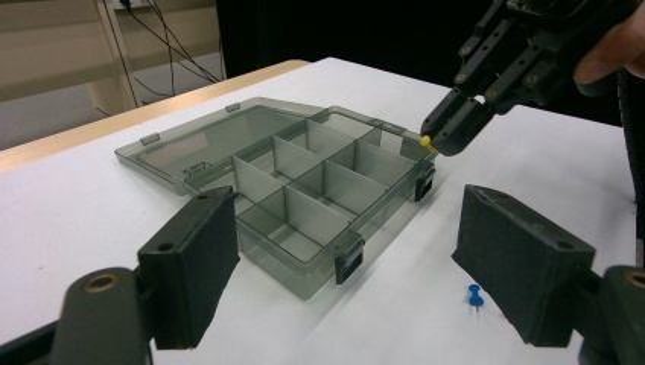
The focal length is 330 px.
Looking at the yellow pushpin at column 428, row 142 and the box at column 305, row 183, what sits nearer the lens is the yellow pushpin.
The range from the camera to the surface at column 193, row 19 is 158.3 cm.
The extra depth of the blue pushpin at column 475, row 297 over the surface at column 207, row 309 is 14.6 cm.
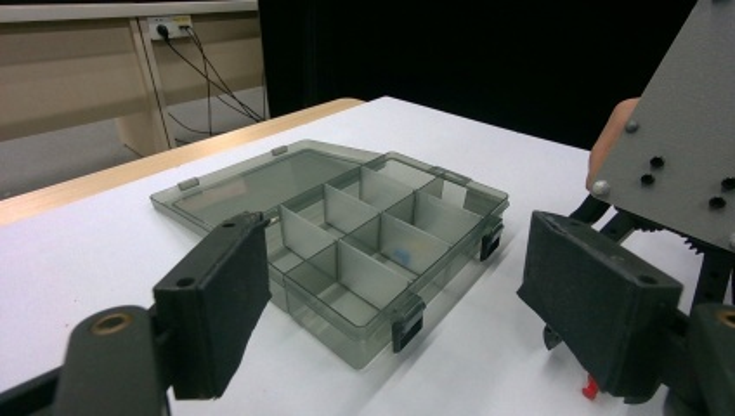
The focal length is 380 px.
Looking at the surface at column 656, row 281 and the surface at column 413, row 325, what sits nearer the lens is the surface at column 656, row 281.
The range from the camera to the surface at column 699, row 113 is 12.8 cm.
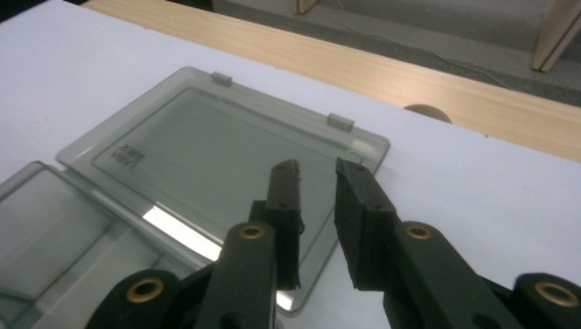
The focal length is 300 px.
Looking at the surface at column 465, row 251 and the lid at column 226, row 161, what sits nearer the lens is the surface at column 465, row 251.
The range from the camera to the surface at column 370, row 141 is 24.1 cm.
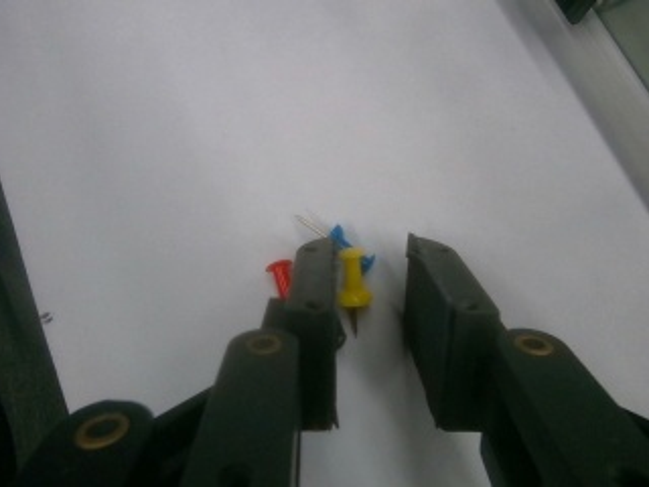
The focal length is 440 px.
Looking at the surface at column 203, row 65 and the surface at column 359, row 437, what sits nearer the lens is the surface at column 359, row 437.
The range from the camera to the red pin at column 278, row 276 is 11.2 cm.
